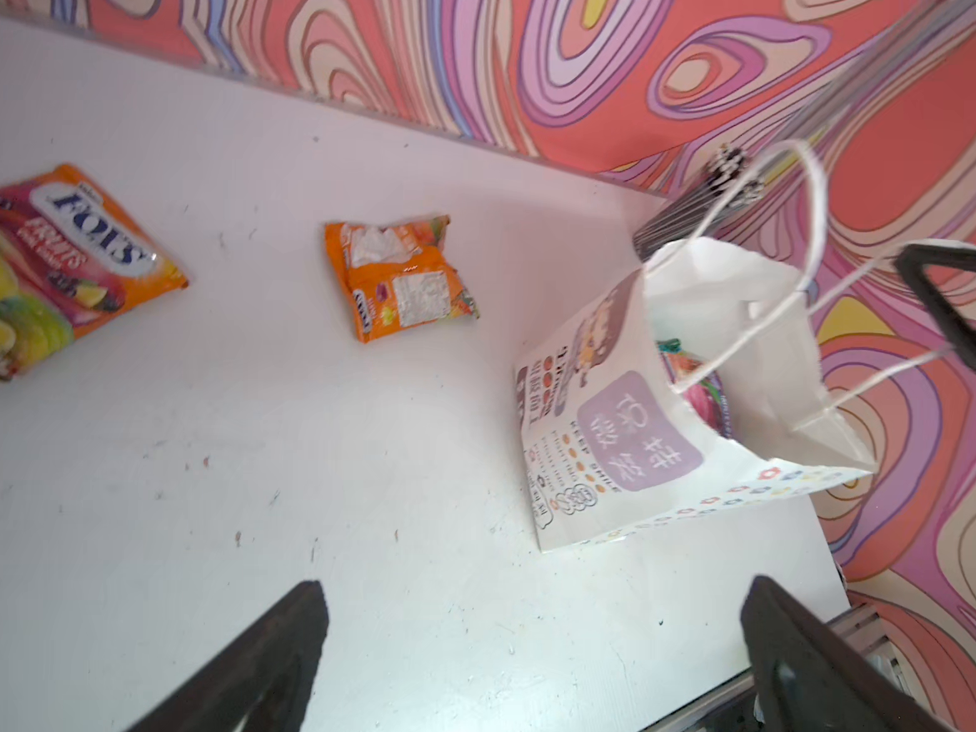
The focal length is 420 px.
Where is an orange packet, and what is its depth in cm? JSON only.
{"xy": [404, 287], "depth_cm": 43.2}
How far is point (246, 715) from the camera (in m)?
0.076
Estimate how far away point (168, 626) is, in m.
0.298
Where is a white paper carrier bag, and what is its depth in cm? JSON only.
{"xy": [629, 464], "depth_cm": 28.9}
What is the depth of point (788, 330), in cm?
34.9
